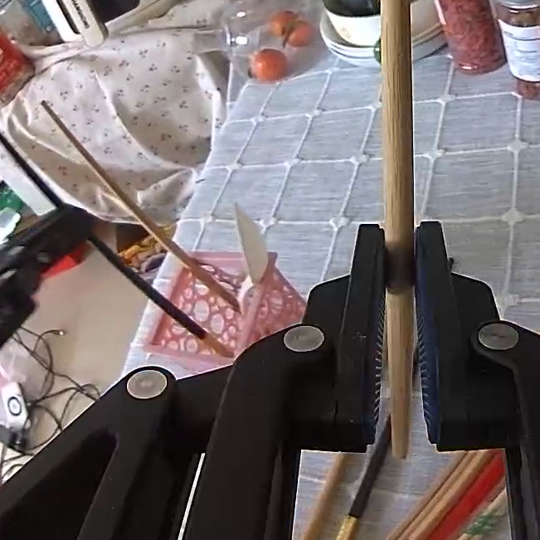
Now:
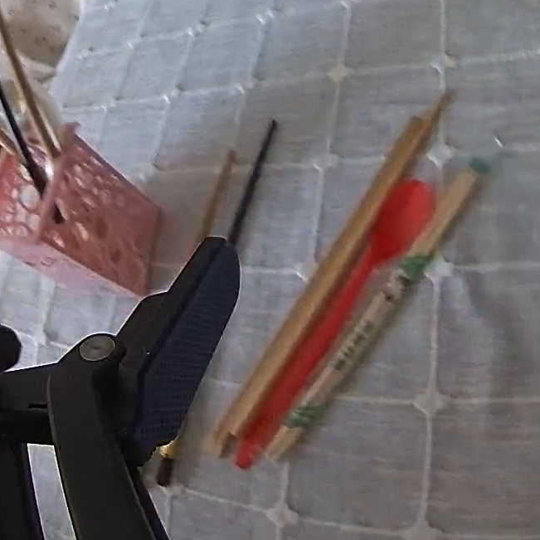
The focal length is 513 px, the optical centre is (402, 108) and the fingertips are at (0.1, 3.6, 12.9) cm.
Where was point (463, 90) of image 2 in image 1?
out of view
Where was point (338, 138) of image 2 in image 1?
[516, 279]
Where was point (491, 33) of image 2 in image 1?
out of view
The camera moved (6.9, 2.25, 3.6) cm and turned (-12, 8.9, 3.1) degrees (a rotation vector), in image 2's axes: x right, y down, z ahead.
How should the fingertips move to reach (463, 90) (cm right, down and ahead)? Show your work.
In image 1: out of view, so can't triangulate
Depth by eye ≈ 31.9 cm
Right of the camera = (x - centre x) · depth / focal length = (463 - 402) · 31.9 / 513 = 3.8 cm
Down from the camera = (y - centre y) · depth / focal length = (90 - 108) · 31.9 / 513 = -1.1 cm
From the fingertips = (right, down, depth) - fingertips = (3.8, -1.1, 31.9) - (0.1, 3.6, 12.9) = (3.7, -4.7, 19.0) cm
Between the fingers? no
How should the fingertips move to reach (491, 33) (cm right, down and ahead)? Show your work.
In image 1: out of view, so can't triangulate
Depth by eye ≈ 34.0 cm
Right of the camera = (x - centre x) · depth / focal length = (491 - 402) · 34.0 / 513 = 5.9 cm
Down from the camera = (y - centre y) · depth / focal length = (33 - 108) · 34.0 / 513 = -5.0 cm
From the fingertips = (right, down, depth) - fingertips = (5.9, -5.0, 34.0) - (0.1, 3.6, 12.9) = (5.8, -8.6, 21.1) cm
Between the fingers? no
